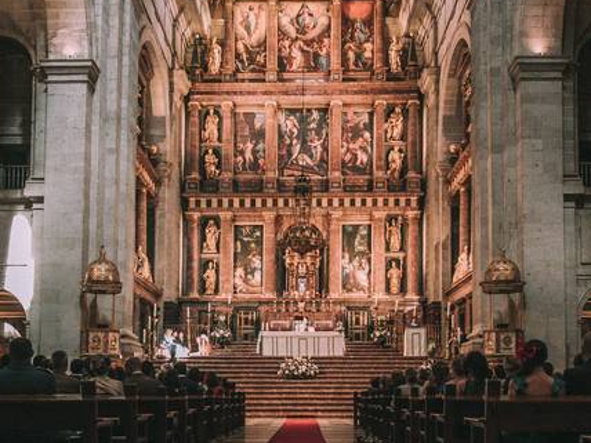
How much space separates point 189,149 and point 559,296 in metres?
18.2

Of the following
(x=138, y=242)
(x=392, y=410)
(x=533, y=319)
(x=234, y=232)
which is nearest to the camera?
(x=392, y=410)

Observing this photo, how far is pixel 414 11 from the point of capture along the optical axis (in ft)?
119

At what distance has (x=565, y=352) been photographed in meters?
22.1

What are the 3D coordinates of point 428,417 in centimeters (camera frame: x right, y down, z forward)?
(116, 170, 1244)

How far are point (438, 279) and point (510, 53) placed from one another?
44.2 feet

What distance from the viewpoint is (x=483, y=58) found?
2456 centimetres

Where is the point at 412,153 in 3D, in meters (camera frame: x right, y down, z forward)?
(3.18, -1.85, 38.51)

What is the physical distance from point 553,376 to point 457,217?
21.8 meters

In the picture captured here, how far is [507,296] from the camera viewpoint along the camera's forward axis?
75.7 feet

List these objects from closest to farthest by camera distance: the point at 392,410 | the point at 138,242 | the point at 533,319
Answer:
the point at 392,410 < the point at 533,319 < the point at 138,242

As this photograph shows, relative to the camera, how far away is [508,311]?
899 inches

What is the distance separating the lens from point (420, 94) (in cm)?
3860

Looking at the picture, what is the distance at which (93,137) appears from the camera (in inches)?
912

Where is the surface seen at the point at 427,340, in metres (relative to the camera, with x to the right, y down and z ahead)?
(3.22, 2.89, 34.78)

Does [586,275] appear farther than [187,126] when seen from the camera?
No

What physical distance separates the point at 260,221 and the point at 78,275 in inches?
625

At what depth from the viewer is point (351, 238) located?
126ft

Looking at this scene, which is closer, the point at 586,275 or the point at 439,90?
the point at 586,275

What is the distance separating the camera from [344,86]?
38.9 meters

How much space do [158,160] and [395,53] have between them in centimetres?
764

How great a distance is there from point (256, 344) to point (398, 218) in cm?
538
